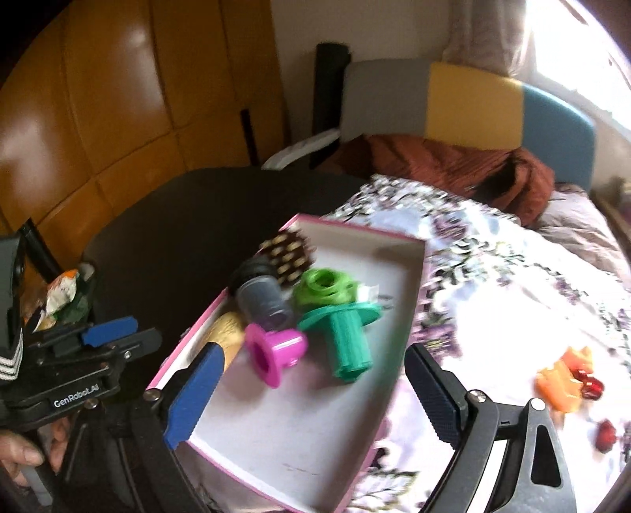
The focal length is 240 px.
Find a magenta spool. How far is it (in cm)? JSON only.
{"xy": [275, 351], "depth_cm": 17.7}
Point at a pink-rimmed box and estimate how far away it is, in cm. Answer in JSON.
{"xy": [402, 315], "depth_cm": 23.3}
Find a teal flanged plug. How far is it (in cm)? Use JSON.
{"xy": [347, 336], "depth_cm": 18.6}
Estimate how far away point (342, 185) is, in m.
0.467
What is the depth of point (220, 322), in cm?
21.9
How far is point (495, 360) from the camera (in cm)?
18.2
